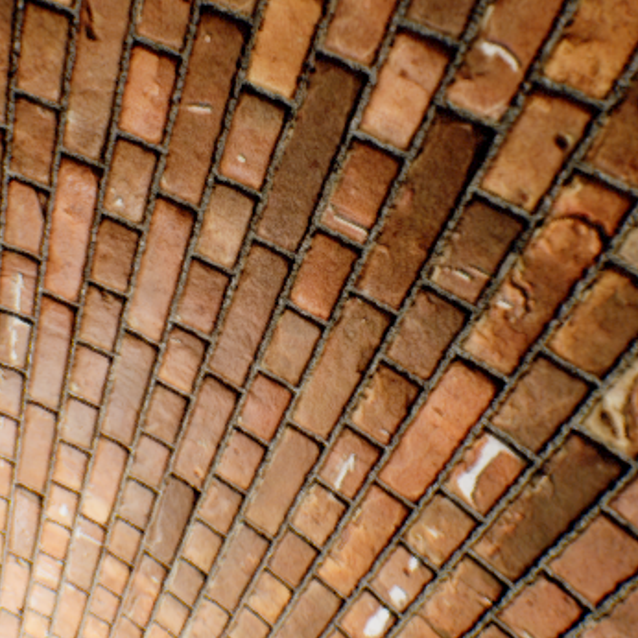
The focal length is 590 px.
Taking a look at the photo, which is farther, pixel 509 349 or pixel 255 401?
pixel 255 401

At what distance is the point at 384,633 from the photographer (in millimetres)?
1230

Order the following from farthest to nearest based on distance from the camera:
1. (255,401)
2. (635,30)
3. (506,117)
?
(255,401)
(506,117)
(635,30)

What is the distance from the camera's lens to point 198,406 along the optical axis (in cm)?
120

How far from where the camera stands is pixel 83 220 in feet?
3.40

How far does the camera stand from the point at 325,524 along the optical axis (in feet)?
3.93

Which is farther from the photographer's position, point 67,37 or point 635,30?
point 67,37

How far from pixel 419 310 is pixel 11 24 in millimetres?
785

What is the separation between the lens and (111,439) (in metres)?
1.33

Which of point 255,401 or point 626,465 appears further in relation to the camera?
point 255,401

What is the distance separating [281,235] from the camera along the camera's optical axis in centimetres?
96

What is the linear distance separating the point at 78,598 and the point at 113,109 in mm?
1428

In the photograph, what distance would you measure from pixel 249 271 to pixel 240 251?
39mm

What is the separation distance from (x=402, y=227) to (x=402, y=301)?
0.12m

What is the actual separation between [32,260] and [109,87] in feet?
1.33

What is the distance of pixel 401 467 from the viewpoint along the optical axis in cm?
106

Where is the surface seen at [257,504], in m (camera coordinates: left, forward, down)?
(0.14, 1.26, 0.38)

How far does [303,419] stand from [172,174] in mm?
502

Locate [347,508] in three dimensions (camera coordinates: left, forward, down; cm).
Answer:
(-5, 115, 35)

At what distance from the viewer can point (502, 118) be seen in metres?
0.76

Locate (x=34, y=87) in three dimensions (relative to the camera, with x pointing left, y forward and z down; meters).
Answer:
(0.48, 0.92, -0.39)

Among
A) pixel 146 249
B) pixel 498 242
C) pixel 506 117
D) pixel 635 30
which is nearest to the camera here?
pixel 635 30

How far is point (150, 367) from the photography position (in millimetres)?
1184
